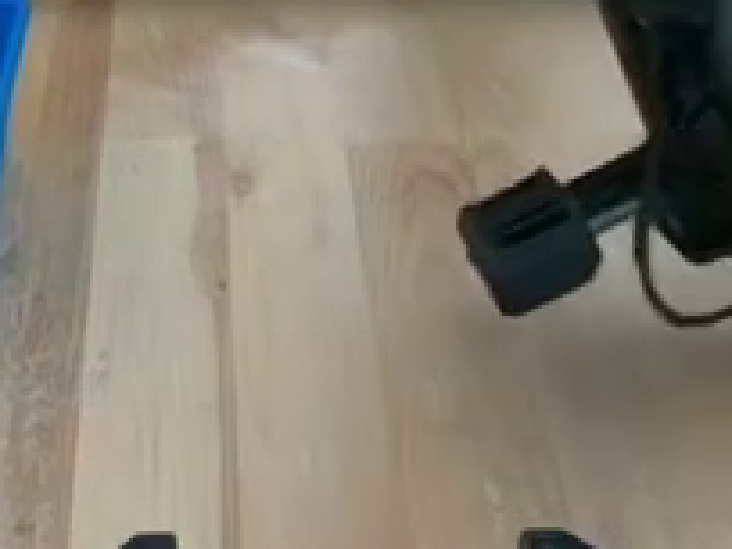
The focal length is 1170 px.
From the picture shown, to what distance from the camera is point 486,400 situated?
0.36m

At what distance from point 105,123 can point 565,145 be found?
182mm

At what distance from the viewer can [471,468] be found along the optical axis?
0.34 metres

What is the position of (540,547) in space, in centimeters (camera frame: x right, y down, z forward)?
(1.5, 2.4, 10.2)

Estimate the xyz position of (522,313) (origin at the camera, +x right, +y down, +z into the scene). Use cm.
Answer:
(4.6, 1.3, 36.1)

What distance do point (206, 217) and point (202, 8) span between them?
0.15 m

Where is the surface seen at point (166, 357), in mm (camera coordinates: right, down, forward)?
(-64, 26, 363)

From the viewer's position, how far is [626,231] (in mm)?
436

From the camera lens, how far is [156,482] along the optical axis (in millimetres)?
324

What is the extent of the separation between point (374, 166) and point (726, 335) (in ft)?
0.47

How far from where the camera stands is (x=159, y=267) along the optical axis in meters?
0.39

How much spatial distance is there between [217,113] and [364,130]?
0.195 ft

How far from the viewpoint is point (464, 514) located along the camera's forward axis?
1.075 ft

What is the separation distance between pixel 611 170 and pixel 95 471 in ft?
0.60

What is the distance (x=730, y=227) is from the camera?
35.0 centimetres

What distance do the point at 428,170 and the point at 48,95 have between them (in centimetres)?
15.7

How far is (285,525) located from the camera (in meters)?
0.32

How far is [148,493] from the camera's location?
0.32 m
